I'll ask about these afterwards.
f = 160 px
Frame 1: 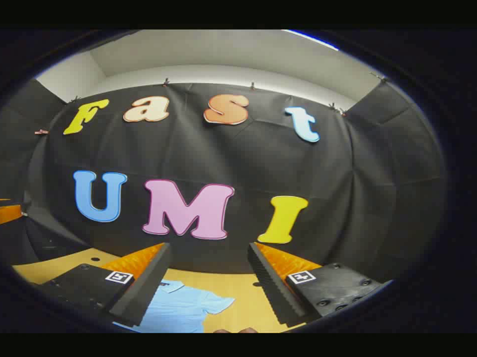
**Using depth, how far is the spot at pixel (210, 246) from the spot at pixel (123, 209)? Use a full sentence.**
A straight line from the spot at pixel (210, 246) to the spot at pixel (123, 209) would be 44.9 cm long.

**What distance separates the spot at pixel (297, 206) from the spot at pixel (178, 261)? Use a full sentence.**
The direct distance between the spot at pixel (297, 206) and the spot at pixel (178, 261) works out to 64.4 cm.

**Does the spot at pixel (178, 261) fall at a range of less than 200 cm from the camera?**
yes

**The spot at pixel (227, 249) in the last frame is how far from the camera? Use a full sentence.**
The z-distance from the camera to the spot at pixel (227, 249) in the last frame is 68.5 cm.

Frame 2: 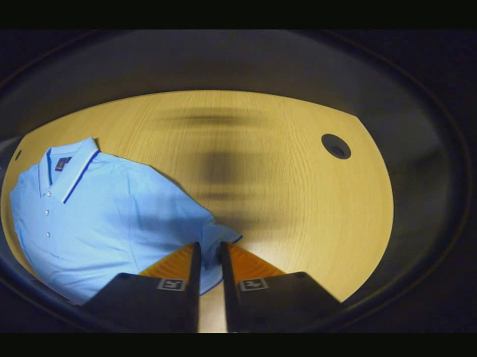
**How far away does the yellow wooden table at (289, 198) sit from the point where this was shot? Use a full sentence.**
Measured from the camera, the yellow wooden table at (289, 198) is 16.8 cm away.

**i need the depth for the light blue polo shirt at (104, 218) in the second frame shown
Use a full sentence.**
The photo places the light blue polo shirt at (104, 218) in the second frame shown at a depth of 12.0 cm.

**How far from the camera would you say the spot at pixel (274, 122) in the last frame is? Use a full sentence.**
The photo places the spot at pixel (274, 122) in the last frame at a depth of 21.7 cm.

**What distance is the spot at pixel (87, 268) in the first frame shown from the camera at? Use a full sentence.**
The spot at pixel (87, 268) in the first frame shown appears at a camera distance of 4.9 cm.

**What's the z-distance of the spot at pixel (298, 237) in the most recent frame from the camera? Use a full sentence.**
Relative to the camera, the spot at pixel (298, 237) in the most recent frame sits at a depth of 15.1 cm.

